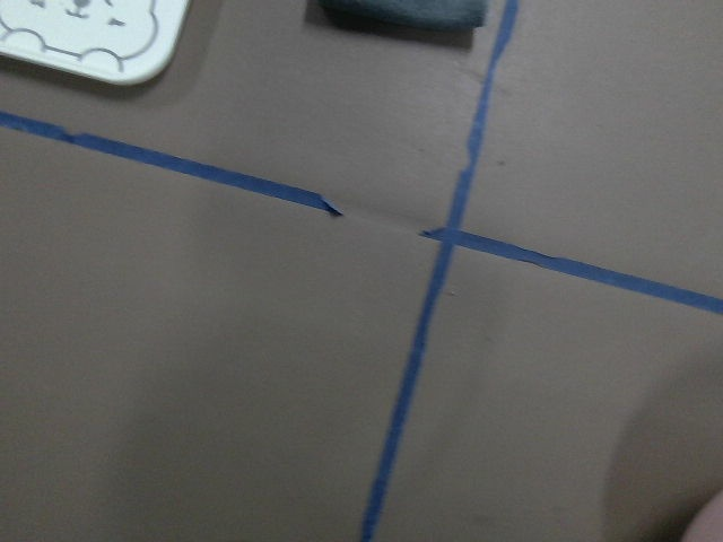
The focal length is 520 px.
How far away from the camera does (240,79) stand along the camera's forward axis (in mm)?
356

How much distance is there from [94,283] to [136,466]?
120 millimetres

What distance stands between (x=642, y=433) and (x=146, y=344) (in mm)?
328

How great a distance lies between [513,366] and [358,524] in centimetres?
14.2

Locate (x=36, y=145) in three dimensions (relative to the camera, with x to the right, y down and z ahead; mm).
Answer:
(-218, -83, 348)

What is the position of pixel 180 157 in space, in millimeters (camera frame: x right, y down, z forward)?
(-122, -75, 350)

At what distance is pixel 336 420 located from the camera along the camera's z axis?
0.34 m

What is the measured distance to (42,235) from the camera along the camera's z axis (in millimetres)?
342

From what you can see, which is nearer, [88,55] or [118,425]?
[118,425]

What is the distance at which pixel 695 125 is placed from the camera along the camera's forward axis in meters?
0.36

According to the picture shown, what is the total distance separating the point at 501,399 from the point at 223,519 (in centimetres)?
19.3

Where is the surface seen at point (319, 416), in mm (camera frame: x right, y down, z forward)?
(-28, 95, 336)

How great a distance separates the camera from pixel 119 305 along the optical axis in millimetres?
340

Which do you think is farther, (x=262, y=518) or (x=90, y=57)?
(x=90, y=57)

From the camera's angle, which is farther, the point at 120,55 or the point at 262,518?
the point at 120,55

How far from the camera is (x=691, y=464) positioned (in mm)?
340

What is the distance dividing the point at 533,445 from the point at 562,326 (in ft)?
0.26

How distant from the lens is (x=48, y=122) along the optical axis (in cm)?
34.9

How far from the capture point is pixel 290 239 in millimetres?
347

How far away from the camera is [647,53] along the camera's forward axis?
0.37 meters

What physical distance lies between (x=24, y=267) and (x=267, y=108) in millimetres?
190
